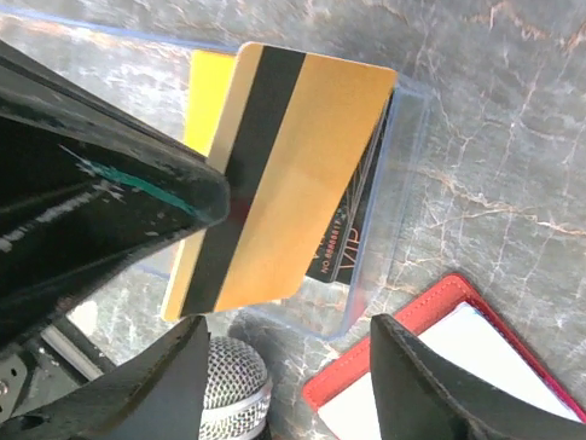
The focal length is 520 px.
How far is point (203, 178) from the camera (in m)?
0.121
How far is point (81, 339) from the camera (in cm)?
34.0
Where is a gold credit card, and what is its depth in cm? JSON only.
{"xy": [305, 99], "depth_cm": 13.9}
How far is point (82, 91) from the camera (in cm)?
10.8
